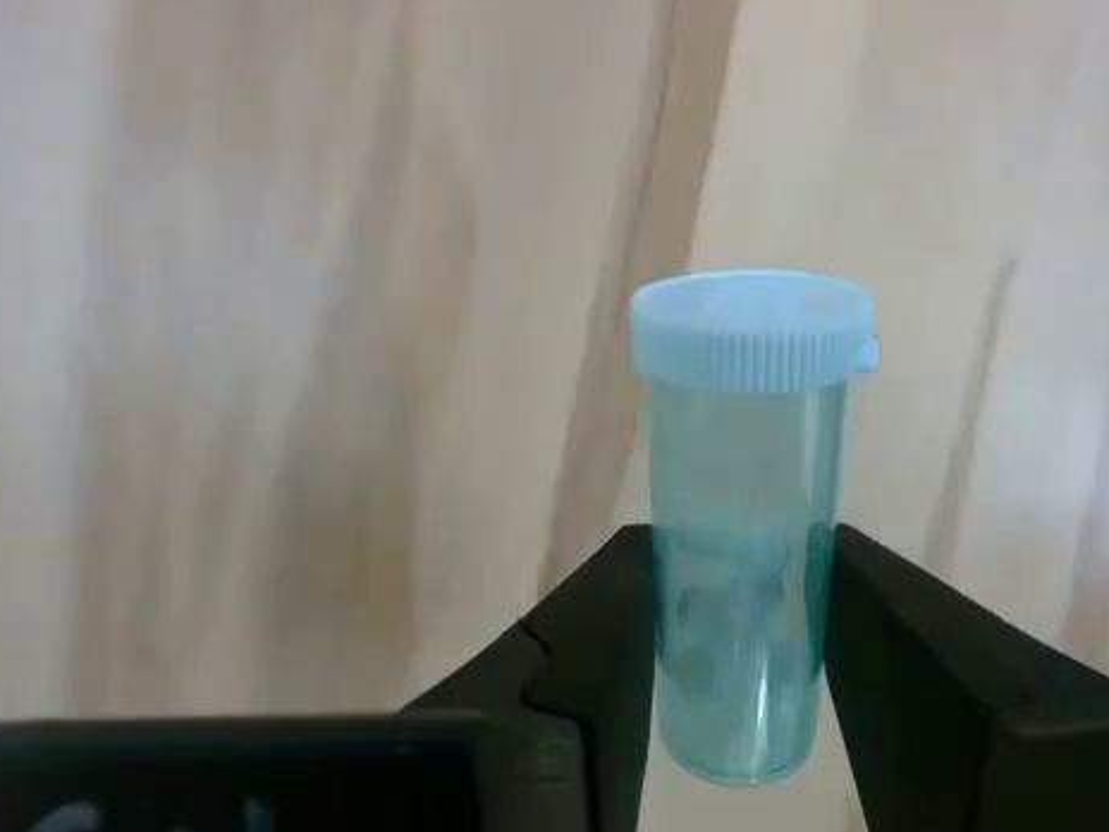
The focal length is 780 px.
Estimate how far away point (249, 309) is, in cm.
13.9
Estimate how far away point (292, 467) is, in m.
0.14
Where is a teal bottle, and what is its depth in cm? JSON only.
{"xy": [744, 517], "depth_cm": 9.0}
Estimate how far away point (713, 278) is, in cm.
10.2
